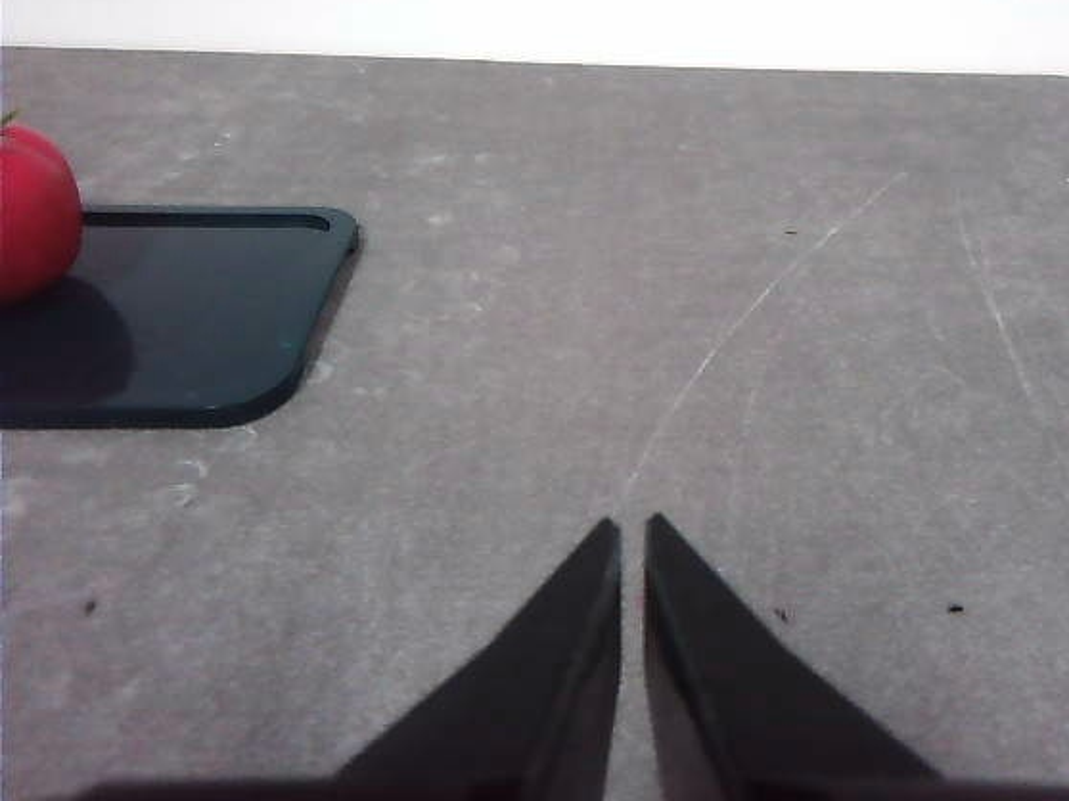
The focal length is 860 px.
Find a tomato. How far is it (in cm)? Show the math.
Location: (41, 198)
Opposite edges: (41, 135), (41, 288)
Size in the image = 288 − 135 = 153 px
Physical size ≈ 6.2 cm
Distance = focal length × physical size ÷ size in the image = 860 × 6.2 ÷ 153 = 34.8 cm
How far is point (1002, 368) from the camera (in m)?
0.363
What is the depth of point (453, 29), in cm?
66.1
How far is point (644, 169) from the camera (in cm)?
51.6
